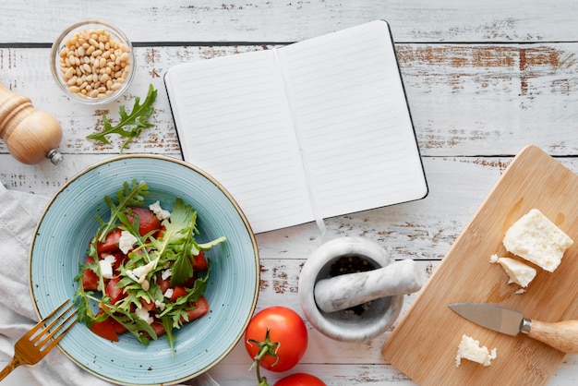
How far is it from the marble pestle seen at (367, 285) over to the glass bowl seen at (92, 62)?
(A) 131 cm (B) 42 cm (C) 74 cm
B
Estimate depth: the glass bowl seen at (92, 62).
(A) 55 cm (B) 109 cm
B
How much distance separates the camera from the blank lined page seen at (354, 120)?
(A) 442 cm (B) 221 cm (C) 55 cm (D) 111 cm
D
